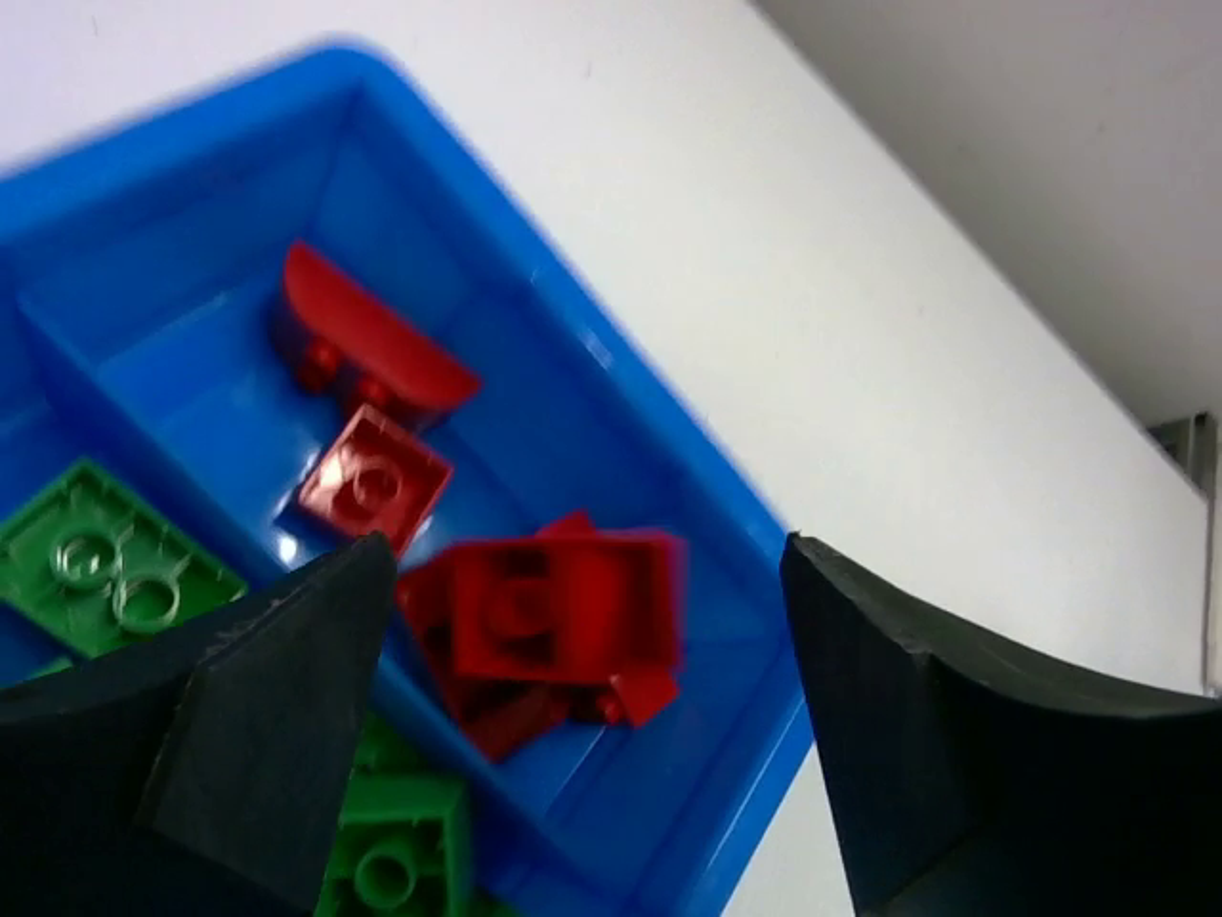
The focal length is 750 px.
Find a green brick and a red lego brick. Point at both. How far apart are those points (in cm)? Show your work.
Green brick: pixel (96, 568), depth ≈ 16.7 cm
Red lego brick: pixel (379, 478), depth ≈ 20.6 cm
Difference across the image ≈ 5.5 cm
Depth difference = 20.6 - 16.7 = 3.9 cm
Total distance = sqrt(difference across the image^2 + depth difference^2) = sqrt(5.5^2 + 3.9^2) = 6.7 cm
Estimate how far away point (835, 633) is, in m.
0.12
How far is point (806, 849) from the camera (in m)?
0.28
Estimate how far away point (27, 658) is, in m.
0.17
